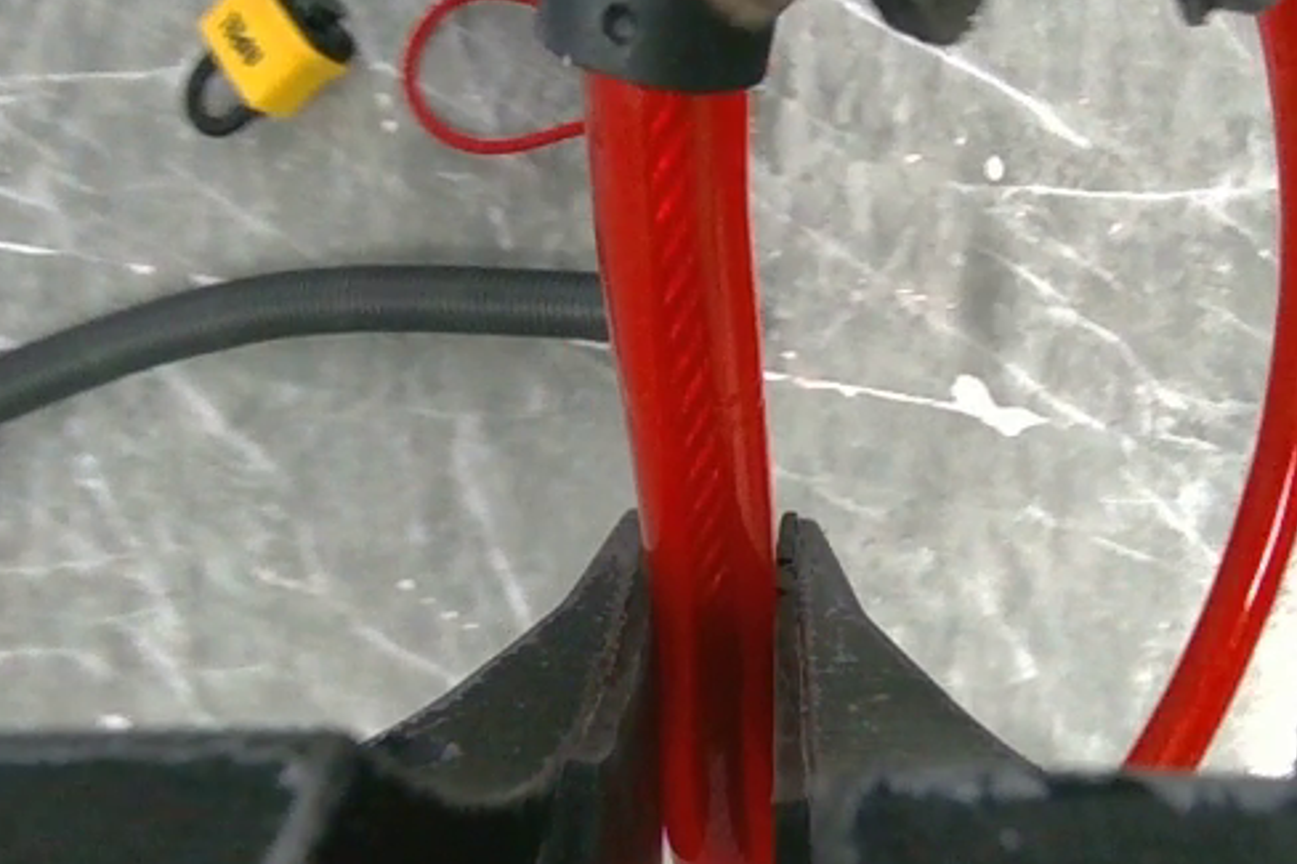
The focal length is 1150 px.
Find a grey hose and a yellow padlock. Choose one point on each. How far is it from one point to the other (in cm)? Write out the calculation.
Grey hose: pixel (360, 299), depth ≈ 41.6 cm
Yellow padlock: pixel (283, 46), depth ≈ 41.2 cm
Difference in the image plane ≈ 9.5 cm
Depth difference = 41.6 - 41.2 = 0.4 cm
Distance = √(difference in the image plane² + depth difference²) = √(9.5² + 0.4²) = 9.5 cm
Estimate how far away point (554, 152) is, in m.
0.426
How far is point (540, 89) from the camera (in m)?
0.428
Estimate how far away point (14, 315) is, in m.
0.460
